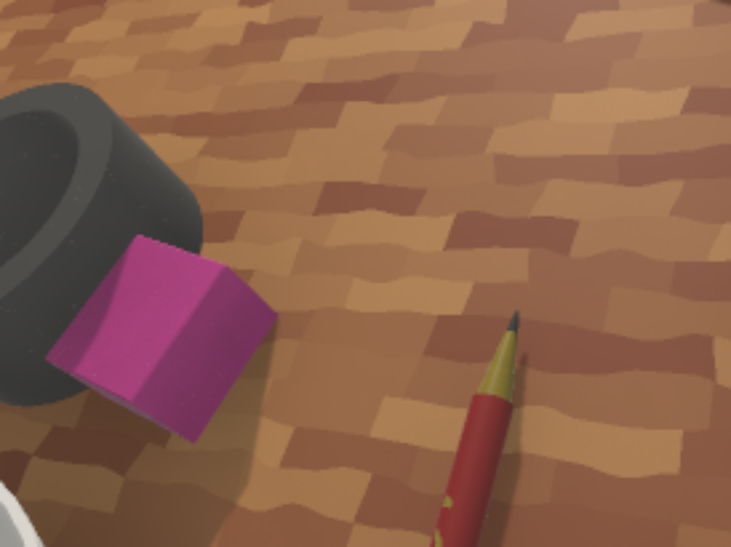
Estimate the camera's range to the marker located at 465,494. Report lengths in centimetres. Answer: 19.9 centimetres
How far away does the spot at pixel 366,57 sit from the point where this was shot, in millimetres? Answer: 326 millimetres
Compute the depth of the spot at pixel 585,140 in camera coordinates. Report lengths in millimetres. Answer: 256 millimetres
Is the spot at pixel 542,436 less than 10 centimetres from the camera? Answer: no
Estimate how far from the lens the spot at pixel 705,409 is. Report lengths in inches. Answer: 7.6 inches
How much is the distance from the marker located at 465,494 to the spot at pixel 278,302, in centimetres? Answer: 10.2 centimetres
